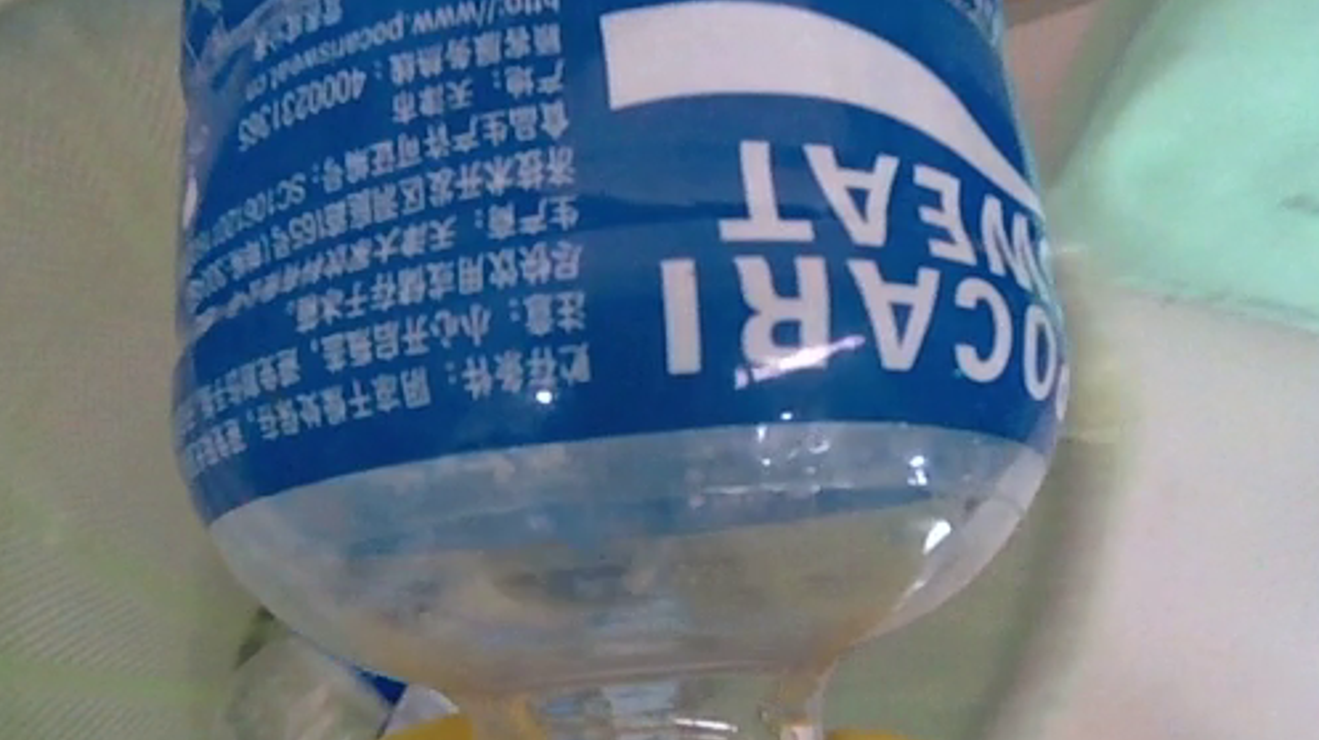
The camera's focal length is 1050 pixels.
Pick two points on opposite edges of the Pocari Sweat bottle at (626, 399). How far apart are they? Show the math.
Physical size ≈ 6.5 cm
Edge pixels: (176, 399), (1062, 399)
Apparent size = 1062 − 176 = 886 px
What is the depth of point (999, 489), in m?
0.07
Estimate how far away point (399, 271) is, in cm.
6.3
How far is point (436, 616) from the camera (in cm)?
6.6
